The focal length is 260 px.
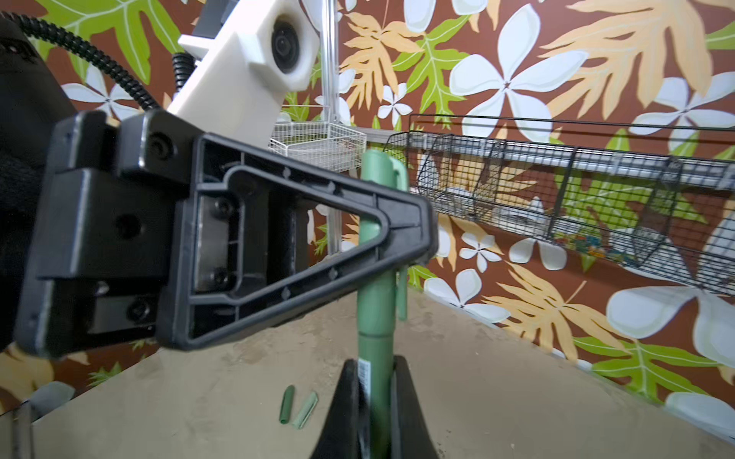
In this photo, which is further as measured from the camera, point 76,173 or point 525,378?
point 525,378

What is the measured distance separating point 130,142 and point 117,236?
0.025 meters

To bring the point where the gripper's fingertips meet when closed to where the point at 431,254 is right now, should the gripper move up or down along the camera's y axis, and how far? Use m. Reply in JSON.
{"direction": "up", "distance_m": 0.043}

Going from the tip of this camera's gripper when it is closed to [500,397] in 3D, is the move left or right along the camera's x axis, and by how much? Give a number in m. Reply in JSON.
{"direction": "right", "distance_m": 0.246}

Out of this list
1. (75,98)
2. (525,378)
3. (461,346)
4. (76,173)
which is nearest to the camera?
(76,173)

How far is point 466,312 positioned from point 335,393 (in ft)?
2.309

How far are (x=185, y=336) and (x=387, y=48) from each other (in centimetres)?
71.4

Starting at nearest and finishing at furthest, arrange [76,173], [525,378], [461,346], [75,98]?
[76,173] → [75,98] → [525,378] → [461,346]

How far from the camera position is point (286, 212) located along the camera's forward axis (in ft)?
0.356

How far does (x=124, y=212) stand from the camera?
7.3cm

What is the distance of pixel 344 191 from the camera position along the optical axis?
84 mm

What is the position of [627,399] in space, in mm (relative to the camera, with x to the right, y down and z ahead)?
(479, 296, 475)

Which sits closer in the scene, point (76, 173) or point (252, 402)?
point (76, 173)

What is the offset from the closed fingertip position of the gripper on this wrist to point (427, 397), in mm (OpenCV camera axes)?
(112, 238, 375)

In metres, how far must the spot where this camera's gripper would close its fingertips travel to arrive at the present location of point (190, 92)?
0.123

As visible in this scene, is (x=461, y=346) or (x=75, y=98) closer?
(x=75, y=98)

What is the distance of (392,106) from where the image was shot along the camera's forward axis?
0.665 meters

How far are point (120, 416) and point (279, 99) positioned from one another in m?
0.594

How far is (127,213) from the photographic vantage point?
0.073 meters

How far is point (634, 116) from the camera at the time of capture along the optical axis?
15.89 inches

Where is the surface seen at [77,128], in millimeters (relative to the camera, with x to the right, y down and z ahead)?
(-78, -25, 70)

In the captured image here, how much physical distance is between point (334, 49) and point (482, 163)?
0.508m

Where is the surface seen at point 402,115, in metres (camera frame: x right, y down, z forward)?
(0.091, -0.267, 0.654)

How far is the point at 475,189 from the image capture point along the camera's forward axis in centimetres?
58.1

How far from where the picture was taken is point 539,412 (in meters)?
0.452

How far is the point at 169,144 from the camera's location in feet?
0.264

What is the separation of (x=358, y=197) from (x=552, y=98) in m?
0.545
